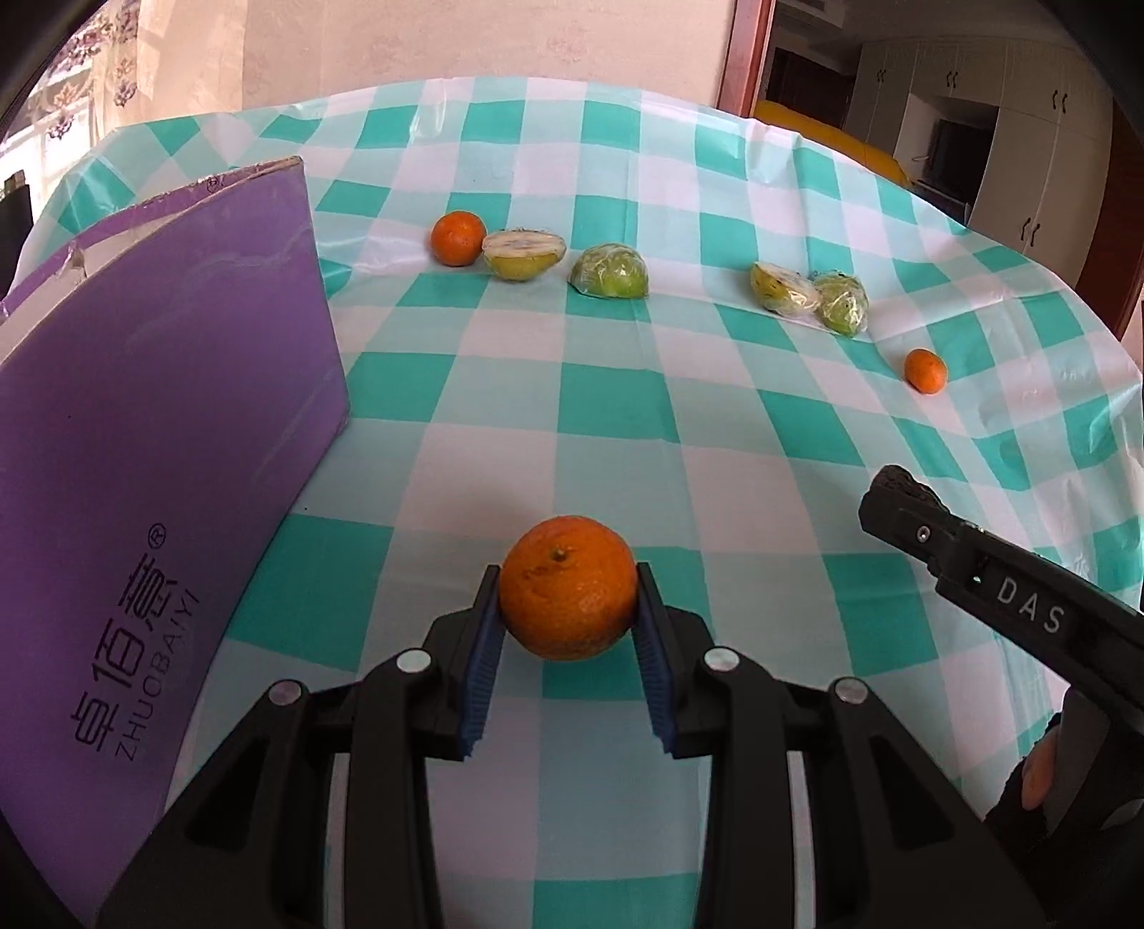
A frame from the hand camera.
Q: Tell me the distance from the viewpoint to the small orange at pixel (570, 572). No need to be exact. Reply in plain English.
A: The distance between the lens and the small orange at pixel (570, 572) is 10cm.
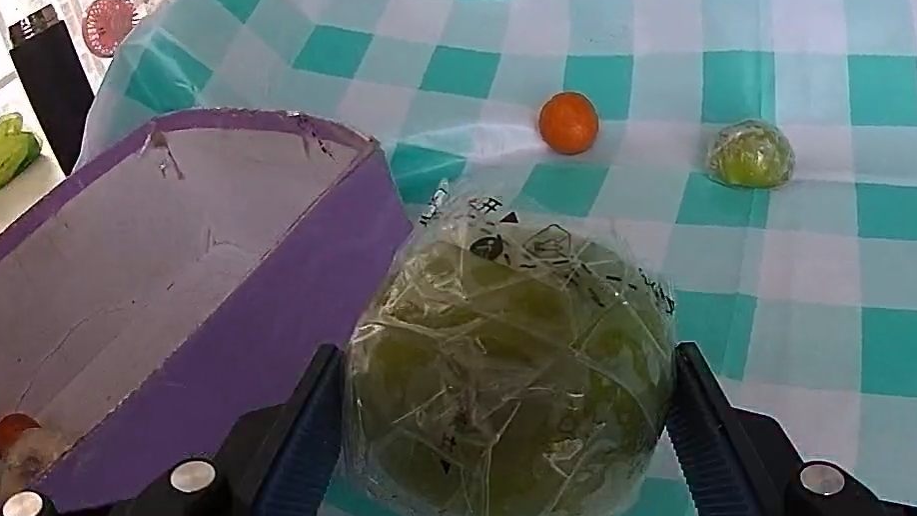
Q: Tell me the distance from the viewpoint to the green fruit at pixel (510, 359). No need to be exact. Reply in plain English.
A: The distance between the lens and the green fruit at pixel (510, 359) is 9cm.
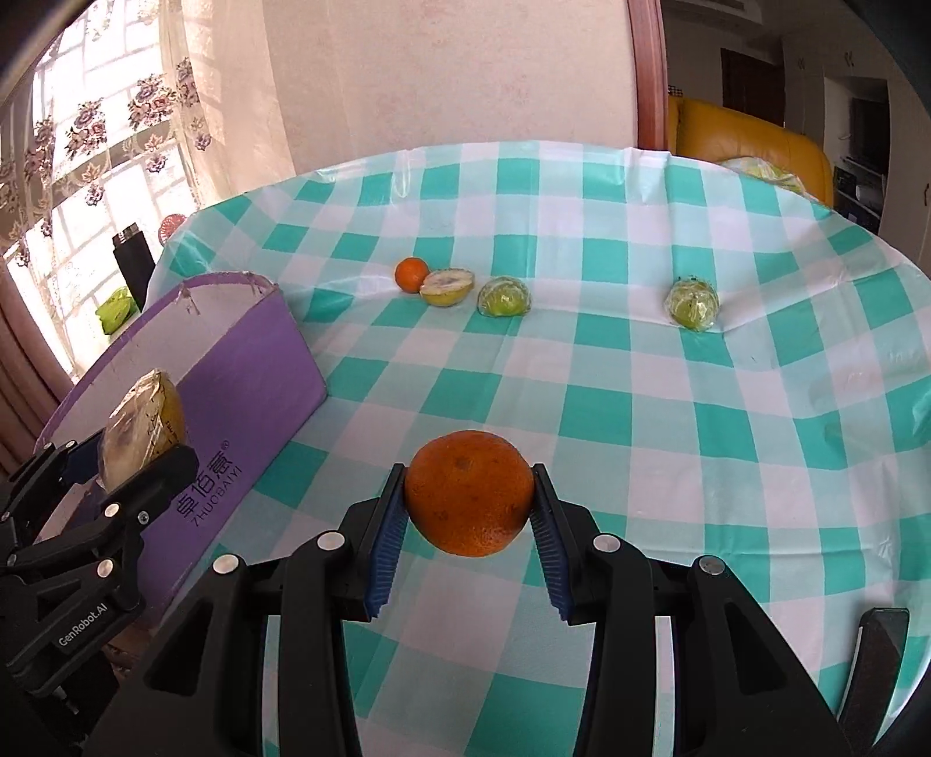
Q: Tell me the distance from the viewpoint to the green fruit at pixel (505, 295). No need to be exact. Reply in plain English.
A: The distance between the lens and the green fruit at pixel (505, 295) is 37cm.
